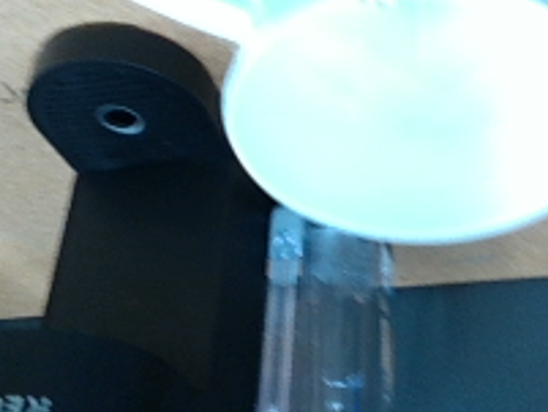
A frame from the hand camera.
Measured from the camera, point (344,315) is 0.579 m away.
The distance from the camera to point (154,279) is 0.539 m.
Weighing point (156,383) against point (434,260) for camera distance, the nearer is point (156,383).
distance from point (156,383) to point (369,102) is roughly 0.272 m
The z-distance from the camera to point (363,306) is 0.578 m.
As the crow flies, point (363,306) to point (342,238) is 0.057 m.
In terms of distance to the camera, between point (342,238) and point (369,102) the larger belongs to point (342,238).
